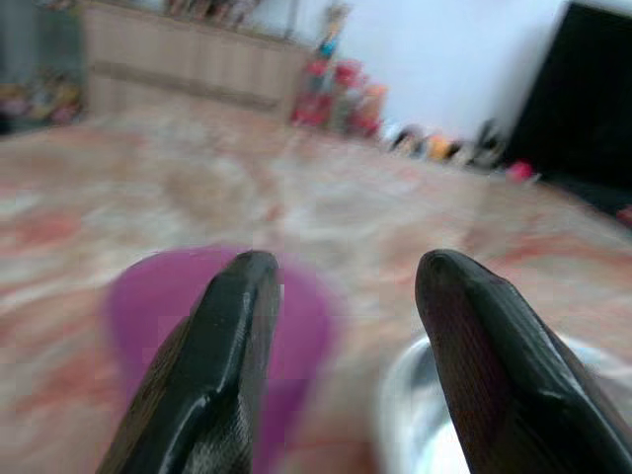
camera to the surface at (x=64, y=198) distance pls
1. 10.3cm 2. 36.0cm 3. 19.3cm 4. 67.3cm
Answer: 2. 36.0cm
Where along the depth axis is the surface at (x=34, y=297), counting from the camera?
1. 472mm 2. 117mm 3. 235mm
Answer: 3. 235mm
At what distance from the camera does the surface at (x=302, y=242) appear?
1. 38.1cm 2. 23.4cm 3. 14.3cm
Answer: 1. 38.1cm
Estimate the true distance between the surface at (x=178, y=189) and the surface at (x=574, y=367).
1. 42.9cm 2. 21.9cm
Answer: 1. 42.9cm
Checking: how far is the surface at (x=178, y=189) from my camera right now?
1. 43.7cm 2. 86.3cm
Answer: 1. 43.7cm
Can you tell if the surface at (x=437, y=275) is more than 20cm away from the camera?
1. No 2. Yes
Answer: 1. No
